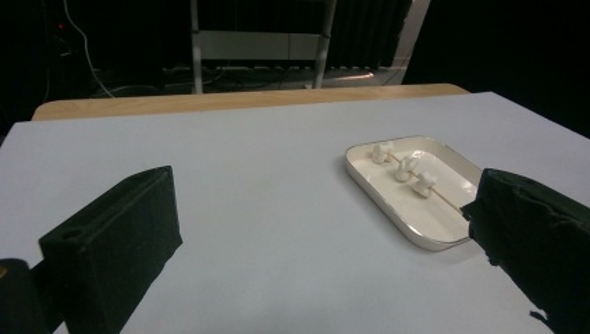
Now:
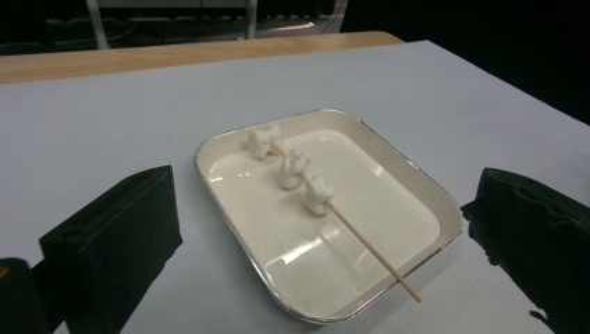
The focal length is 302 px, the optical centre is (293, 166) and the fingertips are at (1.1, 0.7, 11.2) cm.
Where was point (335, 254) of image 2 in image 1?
[436, 219]
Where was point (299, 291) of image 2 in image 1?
[422, 230]
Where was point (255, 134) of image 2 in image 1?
[379, 146]
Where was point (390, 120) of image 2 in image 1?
[465, 148]
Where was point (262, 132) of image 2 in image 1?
[383, 146]
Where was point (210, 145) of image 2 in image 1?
[352, 151]
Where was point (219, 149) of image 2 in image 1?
[356, 154]
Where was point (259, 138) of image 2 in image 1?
[382, 149]
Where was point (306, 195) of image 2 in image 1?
[417, 183]
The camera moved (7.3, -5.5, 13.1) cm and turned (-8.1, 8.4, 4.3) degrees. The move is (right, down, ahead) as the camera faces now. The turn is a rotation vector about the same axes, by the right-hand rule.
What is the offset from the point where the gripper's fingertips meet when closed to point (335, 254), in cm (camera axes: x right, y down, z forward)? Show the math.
Match in image 1: (436, 219)
Lens distortion: small
Corrected for the turn = (436, 219) rotated by (8.1, -8.4, -4.3) degrees = (385, 166)
Parallax in y = 166 - 254 = -88 px
Pixels from centre = 166 - 166 = 0 px
Depth = (focal length * move down - pixels from centre * move ahead) / parallax = (302 * (-5.5) - 0 * 13.1) / (-88) = (-1661 - 0) / (-88) = -1661 / (-88) = 18.9 cm
Right of the camera = (x - centre x) * depth / focal length = (335 - 293) * 18.9 / 302 = 2.6 cm
Down from the camera = (y - centre y) * depth / focal length = (254 - 166) * 18.9 / 302 = 5.5 cm
Offset = (right, down, depth) - fingertips = (2.6, 5.5, 18.9) - (1.1, 0.7, 11.2) = (1.5, 4.8, 7.7) cm
Between the fingers? no
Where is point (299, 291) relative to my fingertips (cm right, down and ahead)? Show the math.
Match in image 1: (422, 230)
Lens distortion: small
Corrected for the turn = (422, 230) rotated by (8.1, -8.4, -4.3) degrees = (373, 177)
Parallax in y = 177 - 291 = -114 px
Pixels from centre = 177 - 166 = 11 px
Depth = (focal length * move down - pixels from centre * move ahead) / parallax = (302 * (-5.5) - 11 * 13.1) / (-114) = (-1661 - 144.1) / (-114) = -1805.1 / (-114) = 15.8 cm
Right of the camera = (x - centre x) * depth / focal length = (299 - 293) * 15.8 / 302 = 0.3 cm
Down from the camera = (y - centre y) * depth / focal length = (291 - 166) * 15.8 / 302 = 6.5 cm
Offset = (right, down, depth) - fingertips = (0.3, 6.5, 15.8) - (1.1, 0.7, 11.2) = (-0.8, 5.8, 4.6) cm
Between the fingers? no
